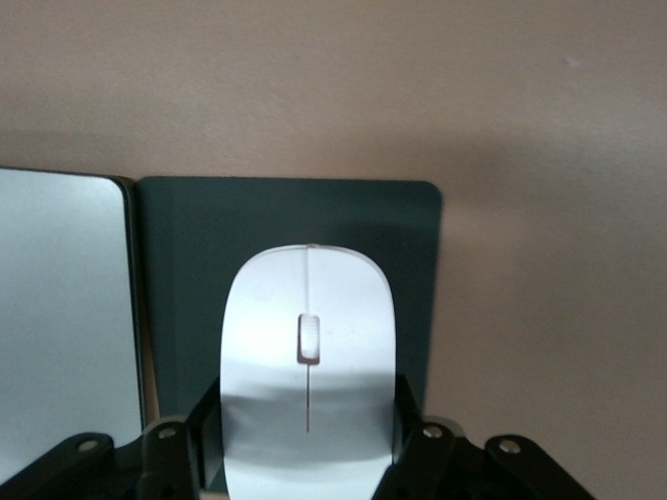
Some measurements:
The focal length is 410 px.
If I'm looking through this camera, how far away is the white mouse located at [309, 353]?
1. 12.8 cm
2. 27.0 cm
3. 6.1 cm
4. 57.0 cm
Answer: 1
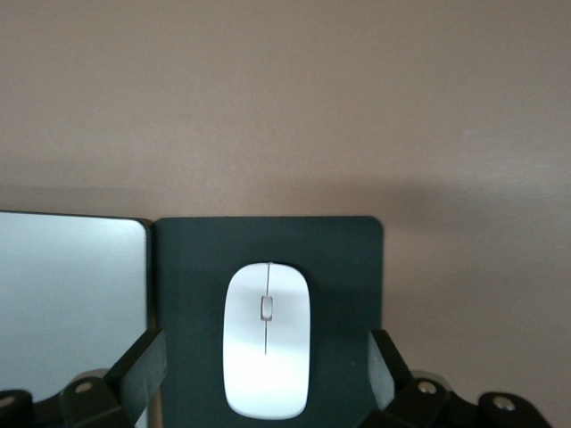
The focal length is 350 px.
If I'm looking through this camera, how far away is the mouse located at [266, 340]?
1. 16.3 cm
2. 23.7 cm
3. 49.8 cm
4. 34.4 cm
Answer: 2
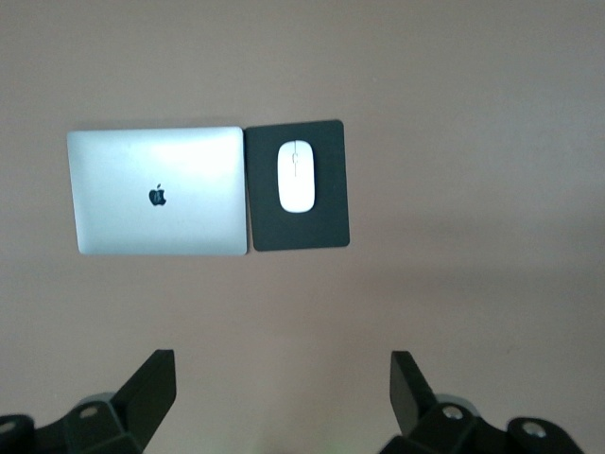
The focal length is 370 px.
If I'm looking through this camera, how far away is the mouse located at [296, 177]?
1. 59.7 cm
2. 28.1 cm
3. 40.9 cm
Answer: 1
